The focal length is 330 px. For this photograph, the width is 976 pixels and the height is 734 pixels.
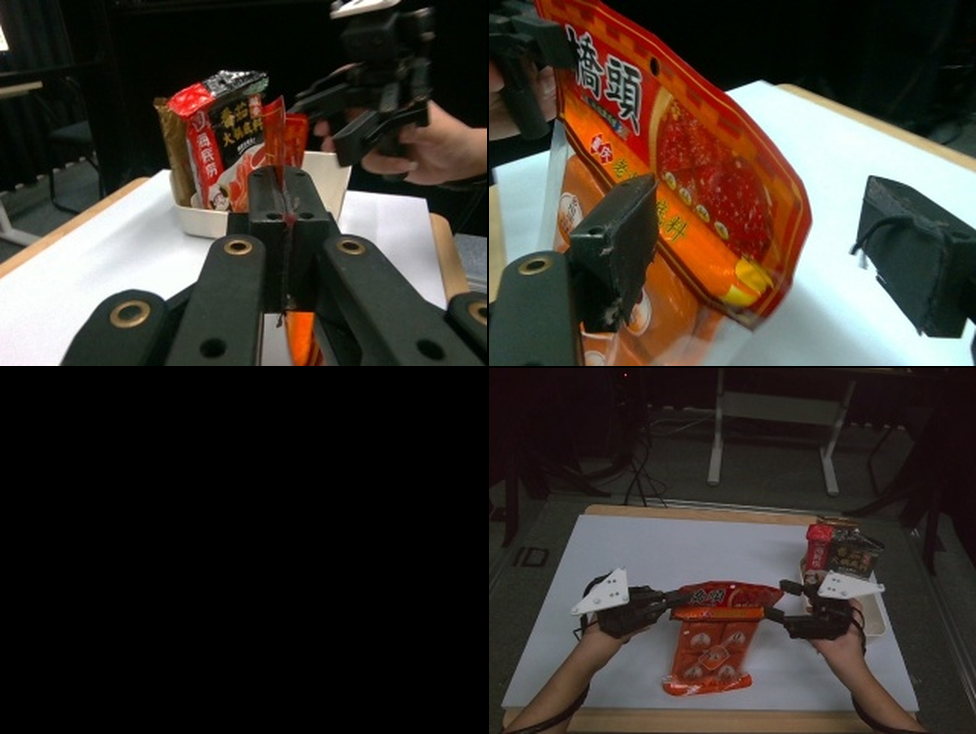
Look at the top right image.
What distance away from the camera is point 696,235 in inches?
6.04

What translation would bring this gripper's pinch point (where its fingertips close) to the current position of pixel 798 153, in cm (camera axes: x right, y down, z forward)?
(8.5, -4.8, 34.8)

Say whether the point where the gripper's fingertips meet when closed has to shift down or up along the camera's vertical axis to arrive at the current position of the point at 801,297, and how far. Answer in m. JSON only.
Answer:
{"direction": "down", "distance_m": 0.092}

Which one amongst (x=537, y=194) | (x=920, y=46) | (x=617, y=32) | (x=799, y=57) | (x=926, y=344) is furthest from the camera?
(x=799, y=57)

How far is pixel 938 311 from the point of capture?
0.236 feet

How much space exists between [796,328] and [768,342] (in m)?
0.03

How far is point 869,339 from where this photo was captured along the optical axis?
252mm

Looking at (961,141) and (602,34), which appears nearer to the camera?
(602,34)

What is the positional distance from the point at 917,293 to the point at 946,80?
1842 millimetres

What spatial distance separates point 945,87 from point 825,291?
66.48 inches

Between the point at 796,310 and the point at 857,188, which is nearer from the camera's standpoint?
the point at 796,310

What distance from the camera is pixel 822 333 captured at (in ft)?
0.85

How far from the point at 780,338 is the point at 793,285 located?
0.05m

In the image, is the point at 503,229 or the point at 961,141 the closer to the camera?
the point at 503,229

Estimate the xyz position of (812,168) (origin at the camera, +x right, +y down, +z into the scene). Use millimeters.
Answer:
(103, -19, 430)

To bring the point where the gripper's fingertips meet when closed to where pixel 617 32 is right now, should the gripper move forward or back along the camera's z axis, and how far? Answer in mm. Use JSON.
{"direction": "forward", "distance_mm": 33}

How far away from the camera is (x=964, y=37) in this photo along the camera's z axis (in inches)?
62.80

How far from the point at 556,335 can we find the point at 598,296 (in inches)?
0.88

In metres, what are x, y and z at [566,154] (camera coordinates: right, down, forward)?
(-0.100, -0.017, 0.196)

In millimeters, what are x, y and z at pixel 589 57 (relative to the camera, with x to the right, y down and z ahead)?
(-72, -64, 165)

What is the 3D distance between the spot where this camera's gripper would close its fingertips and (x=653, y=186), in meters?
0.03

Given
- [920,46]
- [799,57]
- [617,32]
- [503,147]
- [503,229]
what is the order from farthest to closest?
[799,57]
[920,46]
[503,147]
[503,229]
[617,32]

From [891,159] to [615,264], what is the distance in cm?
43.1

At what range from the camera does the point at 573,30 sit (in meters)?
0.17

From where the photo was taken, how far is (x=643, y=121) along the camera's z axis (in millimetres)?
156

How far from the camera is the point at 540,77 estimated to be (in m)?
0.24

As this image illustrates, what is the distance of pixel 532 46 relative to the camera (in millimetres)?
180
